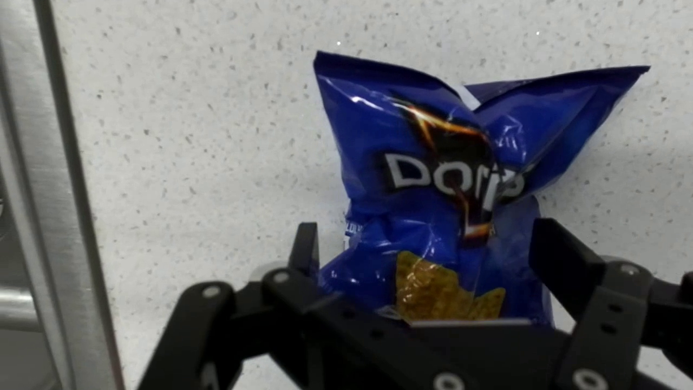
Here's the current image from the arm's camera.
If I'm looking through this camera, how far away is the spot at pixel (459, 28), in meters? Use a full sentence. Measured from the camera, the spot at pixel (459, 28) is 0.180 m away.
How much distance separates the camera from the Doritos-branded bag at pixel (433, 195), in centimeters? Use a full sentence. The z-distance from the camera to the Doritos-branded bag at pixel (433, 195) is 15.7 cm.
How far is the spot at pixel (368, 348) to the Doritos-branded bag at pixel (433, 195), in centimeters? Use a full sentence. The direct distance between the spot at pixel (368, 348) and the Doritos-branded bag at pixel (433, 195) works out to 8.9 cm.
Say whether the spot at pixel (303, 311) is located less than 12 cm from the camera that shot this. Yes
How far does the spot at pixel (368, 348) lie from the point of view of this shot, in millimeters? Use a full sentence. In this image, the depth of the spot at pixel (368, 348) is roughly 78 mm.
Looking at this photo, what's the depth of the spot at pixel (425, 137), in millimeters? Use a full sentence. Seen from the camera, the spot at pixel (425, 137) lies at a depth of 143 mm.
